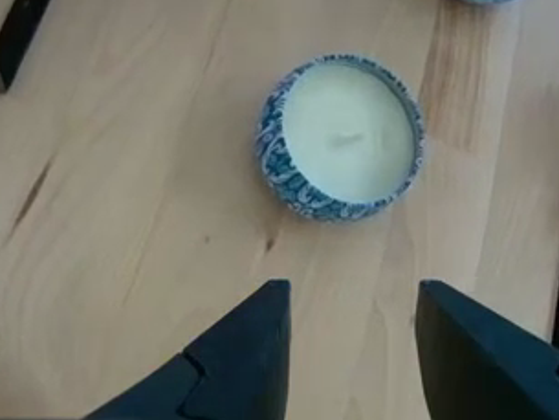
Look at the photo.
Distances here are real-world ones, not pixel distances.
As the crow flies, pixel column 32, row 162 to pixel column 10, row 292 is 5 cm.
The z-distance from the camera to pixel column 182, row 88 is 24 cm.
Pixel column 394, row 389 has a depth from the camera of 24 cm.
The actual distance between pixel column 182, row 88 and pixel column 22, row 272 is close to 9 cm.
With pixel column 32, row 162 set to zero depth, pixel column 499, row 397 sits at -14 cm.
